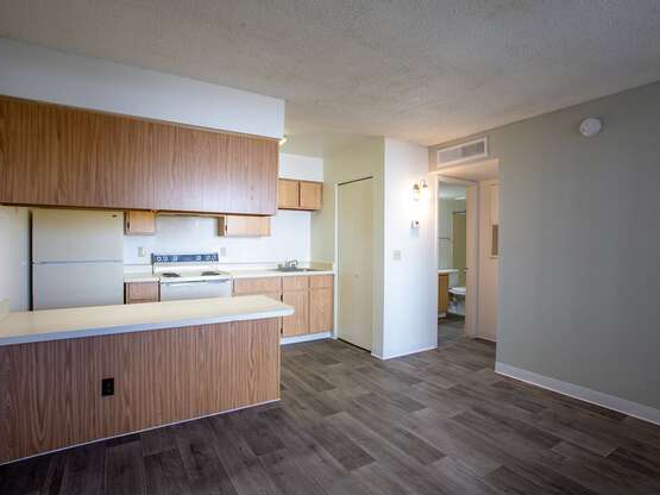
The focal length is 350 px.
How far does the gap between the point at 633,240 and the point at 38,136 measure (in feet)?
13.9

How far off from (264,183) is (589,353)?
10.1 ft

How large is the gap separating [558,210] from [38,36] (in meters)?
4.04

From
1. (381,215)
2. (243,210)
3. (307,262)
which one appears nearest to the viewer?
(243,210)

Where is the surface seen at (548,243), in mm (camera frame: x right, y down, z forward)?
(1982, -39, 3260)

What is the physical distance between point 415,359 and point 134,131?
3.51m

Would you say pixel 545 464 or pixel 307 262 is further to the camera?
pixel 307 262

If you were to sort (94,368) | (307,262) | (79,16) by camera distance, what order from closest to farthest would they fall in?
(79,16) → (94,368) → (307,262)

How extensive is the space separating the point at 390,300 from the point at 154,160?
109 inches

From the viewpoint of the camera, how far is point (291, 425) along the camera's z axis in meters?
2.54

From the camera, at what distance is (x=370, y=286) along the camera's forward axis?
4241mm

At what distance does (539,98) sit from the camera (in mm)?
2904

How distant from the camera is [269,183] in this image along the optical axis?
3.04 m

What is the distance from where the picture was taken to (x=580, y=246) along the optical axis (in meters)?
3.04

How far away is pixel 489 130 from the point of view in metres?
3.71

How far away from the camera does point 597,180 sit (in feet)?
9.64

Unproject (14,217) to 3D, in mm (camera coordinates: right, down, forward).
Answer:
(-2519, -243, 2757)

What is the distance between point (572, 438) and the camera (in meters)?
2.42

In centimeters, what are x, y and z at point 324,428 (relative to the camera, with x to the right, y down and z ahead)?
(-4, 128, 250)

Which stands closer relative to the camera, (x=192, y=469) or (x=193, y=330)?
(x=192, y=469)

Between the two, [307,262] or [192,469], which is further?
[307,262]

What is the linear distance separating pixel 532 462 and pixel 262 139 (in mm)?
2959

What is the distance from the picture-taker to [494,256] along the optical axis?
15.6 ft
